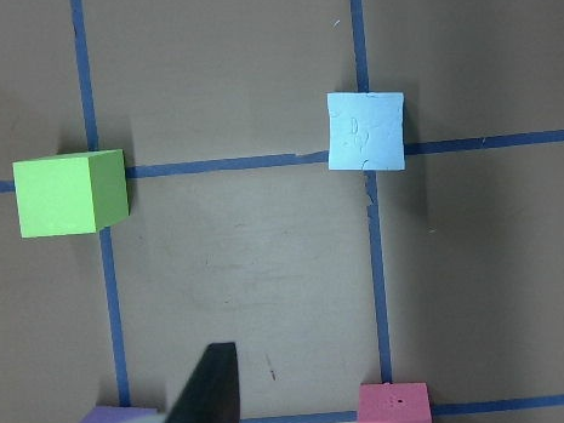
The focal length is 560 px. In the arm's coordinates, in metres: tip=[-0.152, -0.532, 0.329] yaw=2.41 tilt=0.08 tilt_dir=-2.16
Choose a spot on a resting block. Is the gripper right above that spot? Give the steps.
Resting block: at (69, 193)
Going straight down, the gripper lands at: (384, 202)
Error right in the picture ≈ -0.245 m
Error up in the picture ≈ 0.020 m
Picture right, in the arm's axes = (cos(yaw), sin(yaw)) = (cos(2.41), sin(2.41)) = (-0.744, 0.668)
Picture up, in the arm's axes = (-sin(yaw), cos(yaw)) = (-0.668, -0.744)
Move = error right × picture right + error up × picture up = -0.245 × (-0.744, 0.668) + 0.020 × (-0.668, -0.744) = (0.169, -0.179) m
Goal = tip + move = (-0.152, -0.532) + (0.169, -0.179) = (0.017, -0.711) m
Length of the move = √(0.169² + (-0.179)²) = 0.246 m
Lined up (within 0.02 m)? 0.246 ≥ 0.02, so no
